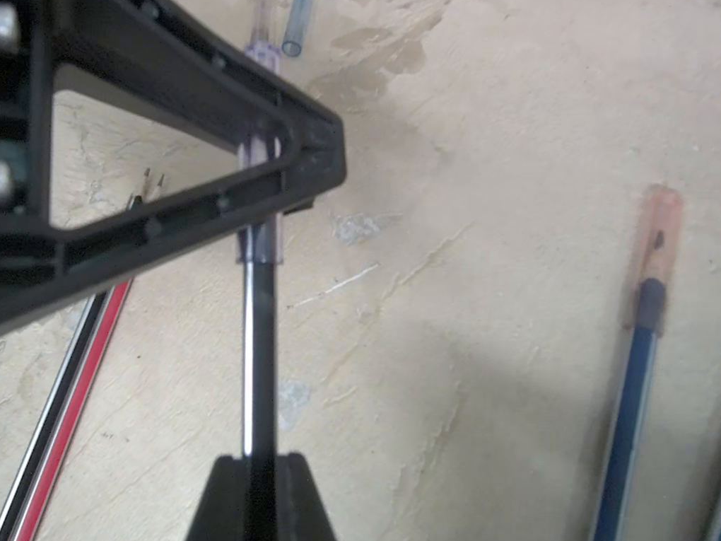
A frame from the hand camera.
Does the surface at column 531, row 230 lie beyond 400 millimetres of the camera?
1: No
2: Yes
1
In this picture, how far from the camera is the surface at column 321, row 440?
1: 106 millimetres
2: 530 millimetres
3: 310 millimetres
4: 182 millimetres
4
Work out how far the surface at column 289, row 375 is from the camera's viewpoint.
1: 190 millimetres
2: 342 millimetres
1
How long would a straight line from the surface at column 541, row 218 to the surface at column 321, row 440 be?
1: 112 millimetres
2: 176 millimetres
1
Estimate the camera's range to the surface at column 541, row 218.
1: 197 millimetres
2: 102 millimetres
1
